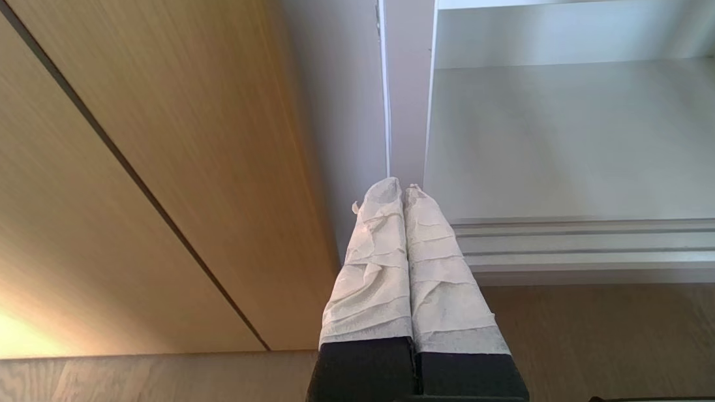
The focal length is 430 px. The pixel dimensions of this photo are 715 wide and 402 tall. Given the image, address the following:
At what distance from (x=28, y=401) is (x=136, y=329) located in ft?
1.251

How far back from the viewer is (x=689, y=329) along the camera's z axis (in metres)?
0.733

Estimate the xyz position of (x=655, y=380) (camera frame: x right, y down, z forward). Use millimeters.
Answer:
(489, 294, 683)

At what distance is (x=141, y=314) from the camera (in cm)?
51.4

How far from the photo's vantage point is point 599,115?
0.951 meters

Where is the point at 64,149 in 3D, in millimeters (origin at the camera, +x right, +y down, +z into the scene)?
(-212, -37, 308)

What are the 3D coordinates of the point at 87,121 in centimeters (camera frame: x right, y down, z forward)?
(-18.4, -5.4, 29.1)

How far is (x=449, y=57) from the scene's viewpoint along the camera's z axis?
3.415 ft

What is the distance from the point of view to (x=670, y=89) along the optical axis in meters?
0.989

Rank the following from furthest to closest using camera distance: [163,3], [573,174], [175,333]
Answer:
[573,174] > [175,333] > [163,3]

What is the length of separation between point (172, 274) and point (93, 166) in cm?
16.3

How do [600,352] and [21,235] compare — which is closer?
[21,235]

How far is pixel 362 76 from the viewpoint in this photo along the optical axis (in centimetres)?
41.2

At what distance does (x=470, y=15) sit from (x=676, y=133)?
0.507 metres

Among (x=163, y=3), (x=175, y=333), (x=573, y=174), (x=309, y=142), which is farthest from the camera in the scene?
(x=573, y=174)

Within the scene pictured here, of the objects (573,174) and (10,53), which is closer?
(10,53)

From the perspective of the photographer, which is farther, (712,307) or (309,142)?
(712,307)

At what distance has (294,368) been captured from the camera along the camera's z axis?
2.432ft

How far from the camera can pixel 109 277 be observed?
444 mm

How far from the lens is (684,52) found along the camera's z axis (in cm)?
103.5

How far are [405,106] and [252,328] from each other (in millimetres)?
357

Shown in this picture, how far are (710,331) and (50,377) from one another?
3.831ft

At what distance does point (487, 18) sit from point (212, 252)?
833mm
